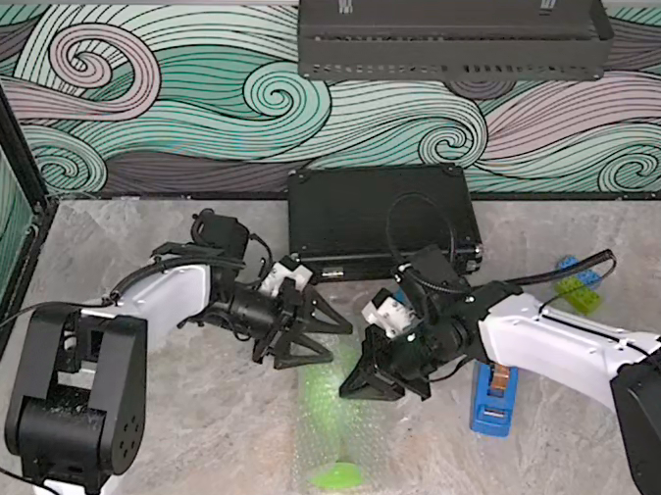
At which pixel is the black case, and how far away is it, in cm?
(383, 231), 81.8 cm
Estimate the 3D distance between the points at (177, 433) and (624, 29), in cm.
85.8
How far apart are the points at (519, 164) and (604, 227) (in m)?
0.179
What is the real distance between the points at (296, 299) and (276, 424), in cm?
20.4
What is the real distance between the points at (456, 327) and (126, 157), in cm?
72.1
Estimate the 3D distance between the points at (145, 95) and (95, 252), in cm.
26.7
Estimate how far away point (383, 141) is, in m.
1.206
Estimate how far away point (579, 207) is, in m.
1.238
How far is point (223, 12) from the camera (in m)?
1.028
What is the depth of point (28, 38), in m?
1.055
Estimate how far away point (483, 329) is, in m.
0.699
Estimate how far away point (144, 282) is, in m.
0.673
